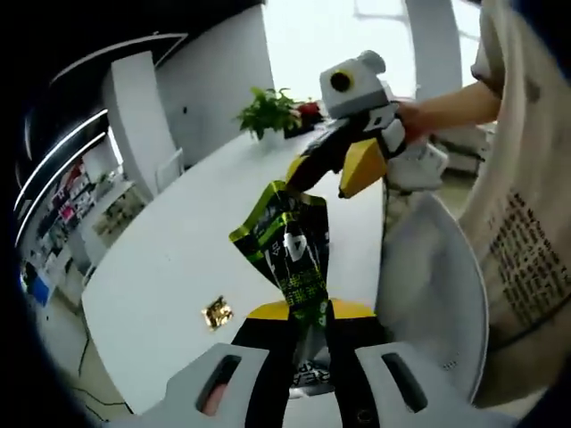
1. Along the viewing direction, how far away is the counter near (178, 267)?
0.44 m
2. Is point (227, 135) less than 5 m out from the lens?
yep
3. Tell me which of point (393, 82) and point (178, 148) sits nearer to the lens.
point (393, 82)
4. which one is more distant point (381, 227) or point (249, 85)
point (249, 85)
5. How far away from the viewer does point (152, 136) sit?
1.75 m
6. Tell me how far into the scene point (365, 81) sits, measured from the camera.
0.15 m
